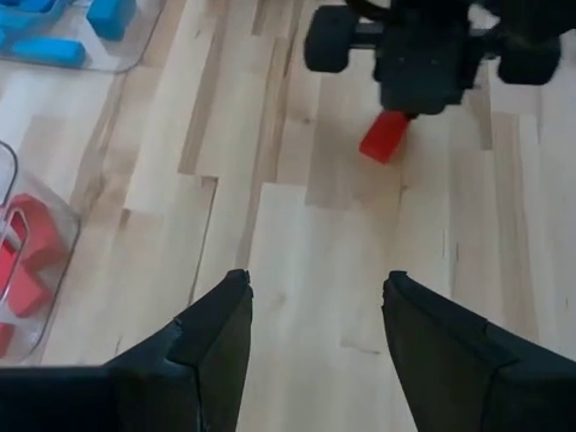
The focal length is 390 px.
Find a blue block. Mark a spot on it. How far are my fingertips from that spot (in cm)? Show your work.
Where the fingertips would meet: at (319, 287), depth ≈ 11.0 cm
Blue block: at (105, 23), depth ≈ 42.8 cm
Forward = object depth − fingertip depth = 42.8 − 11.0 = 31.8 cm
Right of the fingertips ≈ -20.8 cm
Down from the fingertips ≈ -23.7 cm
Distance = √(forward² + right² + down²) = √(31.8² + (-20.8)² + (-23.7)²) = 44.8 cm
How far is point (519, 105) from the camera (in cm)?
39.9
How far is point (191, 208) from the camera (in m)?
0.374
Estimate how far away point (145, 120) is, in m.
0.412
